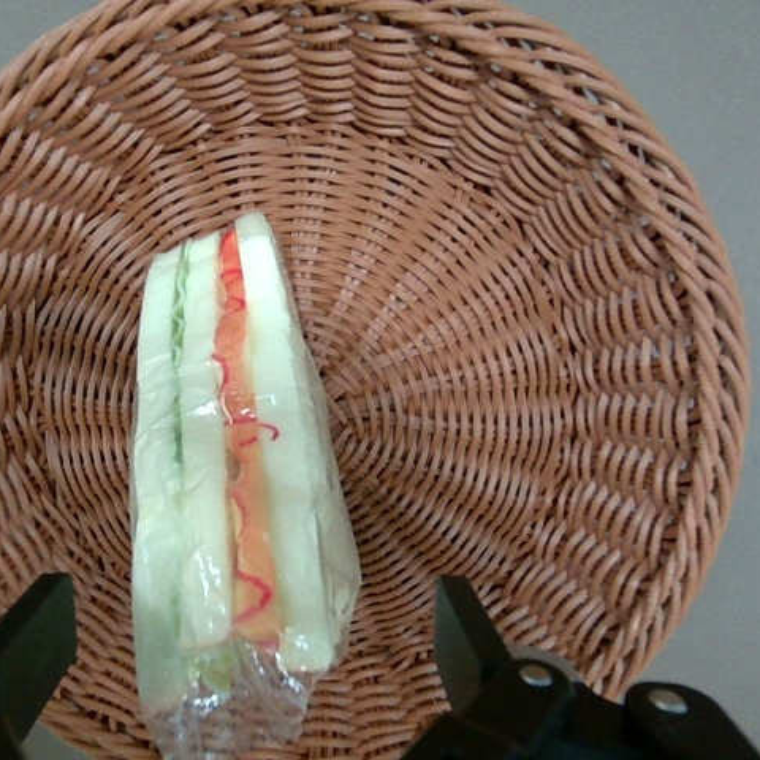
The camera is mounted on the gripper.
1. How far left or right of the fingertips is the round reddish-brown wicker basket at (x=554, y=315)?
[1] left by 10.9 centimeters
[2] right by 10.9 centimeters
[2]
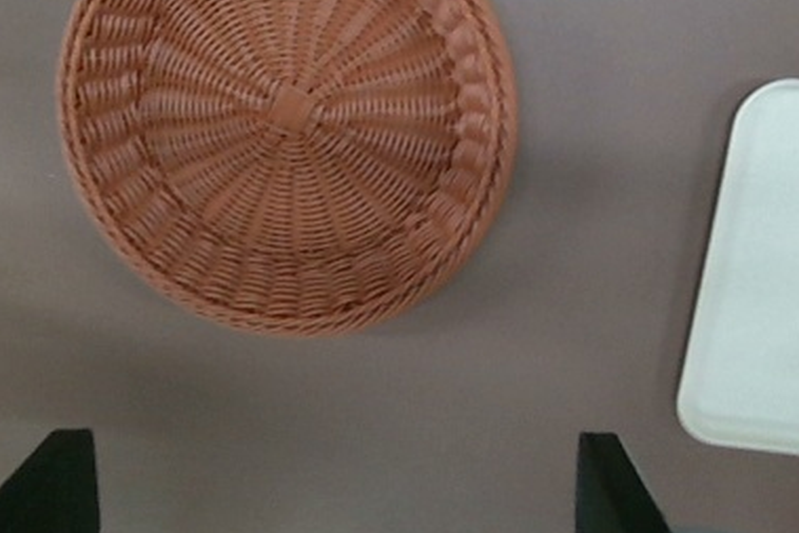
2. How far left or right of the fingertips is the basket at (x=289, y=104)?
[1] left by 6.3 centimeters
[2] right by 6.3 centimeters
[1]
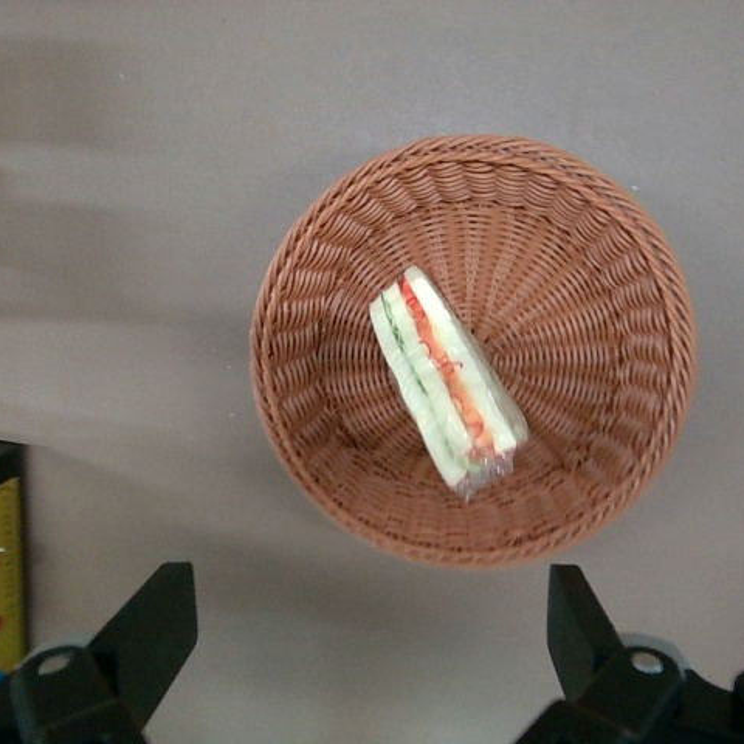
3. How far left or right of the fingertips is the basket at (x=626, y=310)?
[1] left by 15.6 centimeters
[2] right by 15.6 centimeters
[2]
